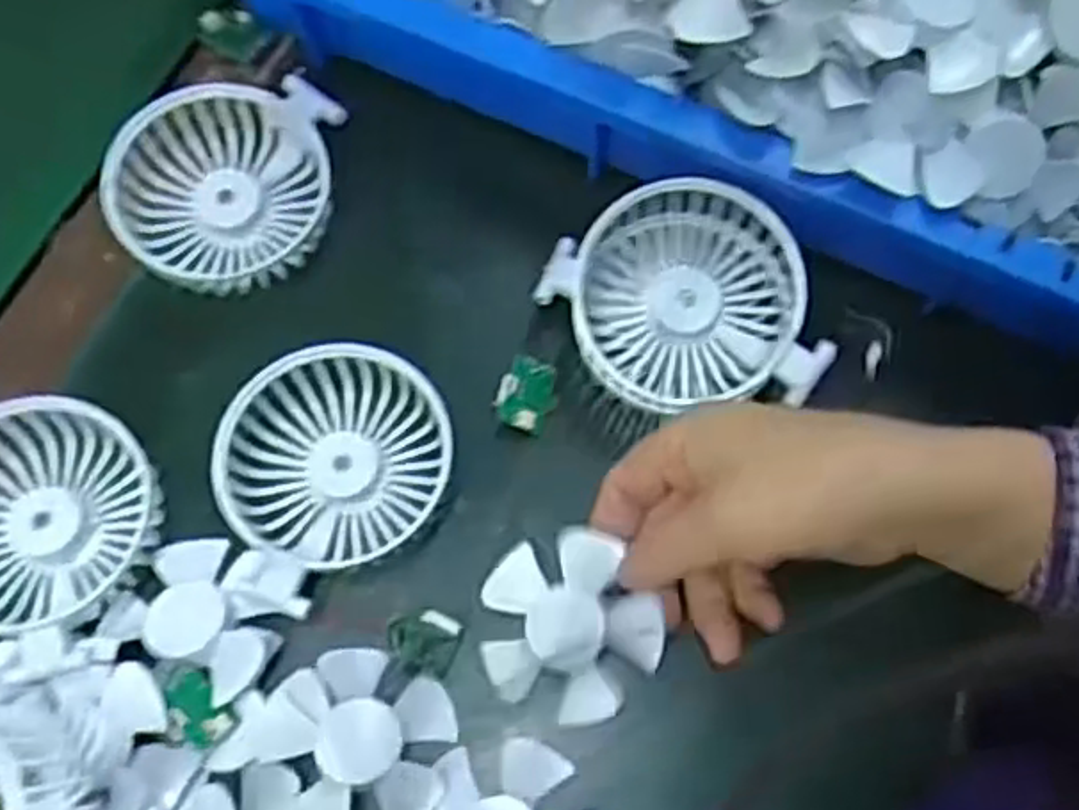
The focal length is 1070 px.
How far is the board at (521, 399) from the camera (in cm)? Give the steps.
Edge pixels: (541, 361), (511, 429)
Actual size ≈ 3.1 cm
Size in the image = √((541 − 511)² + (429 − 361)²) = 74 px
Distance = focal length × actual size ÷ size in the image = 1070 × 3.1 ÷ 74 = 44.8 cm
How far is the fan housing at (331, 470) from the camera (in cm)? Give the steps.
Edge pixels: (210, 457), (454, 457)
Actual size ≈ 9.6 cm
Size in the image = 454 − 210 = 244 px
Distance = focal length × actual size ÷ size in the image = 1070 × 9.6 ÷ 244 = 42.1 cm
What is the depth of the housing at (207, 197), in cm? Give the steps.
Edge pixels: (98, 184), (332, 185)
Actual size ≈ 10.0 cm
Size in the image = √((332 − 98)² + (185 − 184)²) = 234 px
Distance = focal length × actual size ÷ size in the image = 1070 × 10.0 ÷ 234 = 45.7 cm
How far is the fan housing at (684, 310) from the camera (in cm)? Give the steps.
Edge pixels: (577, 349), (805, 262)
Actual size ≈ 9.9 cm
Size in the image = √((805 − 577)² + (349 − 262)²) = 244 px
Distance = focal length × actual size ÷ size in the image = 1070 × 9.9 ÷ 244 = 43.4 cm
